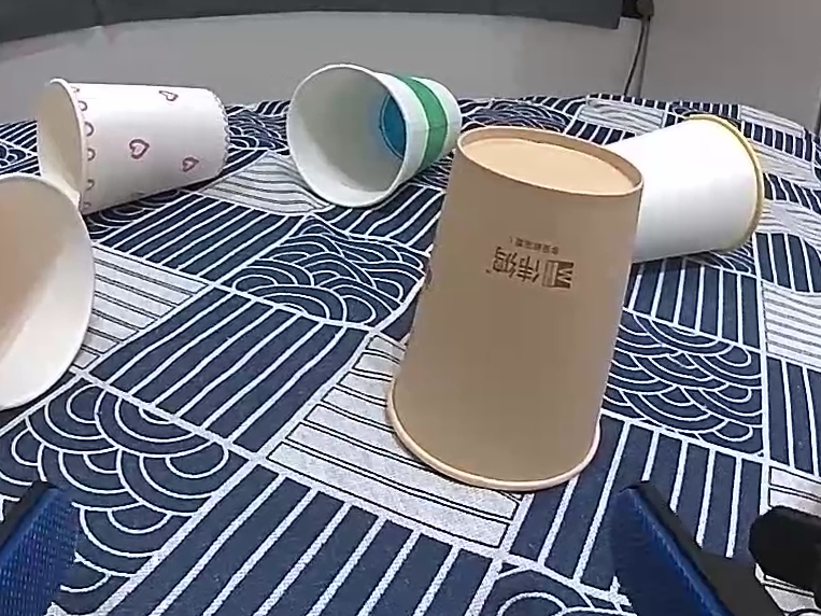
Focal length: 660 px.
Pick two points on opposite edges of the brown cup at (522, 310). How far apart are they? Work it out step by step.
Physical span ≈ 5.4 cm
Endpoints: (420, 291), (617, 329)
Apparent span = √((617 - 420)² + (329 - 291)²) = 201 px
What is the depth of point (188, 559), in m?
0.16
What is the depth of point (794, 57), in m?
0.77
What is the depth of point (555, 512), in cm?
17.4
